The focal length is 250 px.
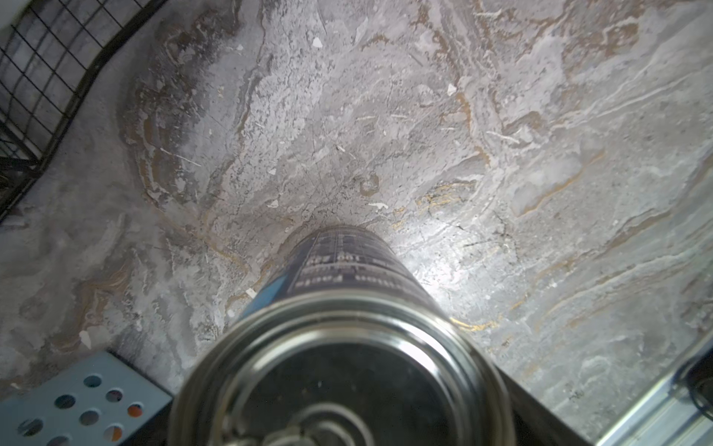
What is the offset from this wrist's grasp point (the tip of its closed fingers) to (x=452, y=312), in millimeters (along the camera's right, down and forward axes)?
(71, 4, 78)

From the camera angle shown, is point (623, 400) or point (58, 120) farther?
point (623, 400)

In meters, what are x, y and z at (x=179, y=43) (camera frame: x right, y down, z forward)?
(-0.099, -0.100, 0.145)

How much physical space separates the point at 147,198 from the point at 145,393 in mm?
120

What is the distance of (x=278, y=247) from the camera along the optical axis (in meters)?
0.164

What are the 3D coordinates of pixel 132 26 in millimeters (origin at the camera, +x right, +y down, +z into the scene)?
(-124, -108, 142)

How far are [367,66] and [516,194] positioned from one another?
122 mm

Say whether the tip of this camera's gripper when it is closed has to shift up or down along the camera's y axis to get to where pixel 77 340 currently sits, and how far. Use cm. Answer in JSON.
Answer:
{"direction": "down", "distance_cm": 2.0}

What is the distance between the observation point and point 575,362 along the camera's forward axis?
0.181m

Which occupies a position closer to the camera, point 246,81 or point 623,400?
point 246,81

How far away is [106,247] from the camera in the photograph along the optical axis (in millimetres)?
160

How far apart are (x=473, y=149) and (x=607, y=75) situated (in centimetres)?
9.2

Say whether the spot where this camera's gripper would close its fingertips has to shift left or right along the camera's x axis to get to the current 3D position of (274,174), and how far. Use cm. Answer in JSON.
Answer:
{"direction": "left", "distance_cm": 4.7}

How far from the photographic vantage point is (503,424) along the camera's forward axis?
0.063 m

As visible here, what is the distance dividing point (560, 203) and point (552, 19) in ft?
0.344

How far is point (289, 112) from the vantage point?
0.152 meters

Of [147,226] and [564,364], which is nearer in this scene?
[147,226]

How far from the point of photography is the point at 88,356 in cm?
17.0

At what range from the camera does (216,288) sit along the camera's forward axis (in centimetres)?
16.6

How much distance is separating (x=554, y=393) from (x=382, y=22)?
0.872ft

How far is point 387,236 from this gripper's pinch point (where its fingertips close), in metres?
0.087

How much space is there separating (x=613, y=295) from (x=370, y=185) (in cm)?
18.7

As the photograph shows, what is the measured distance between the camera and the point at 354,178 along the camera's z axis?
6.26 inches

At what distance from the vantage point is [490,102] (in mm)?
155

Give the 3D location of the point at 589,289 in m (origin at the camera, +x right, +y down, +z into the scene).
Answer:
(0.167, 0.040, 0.174)
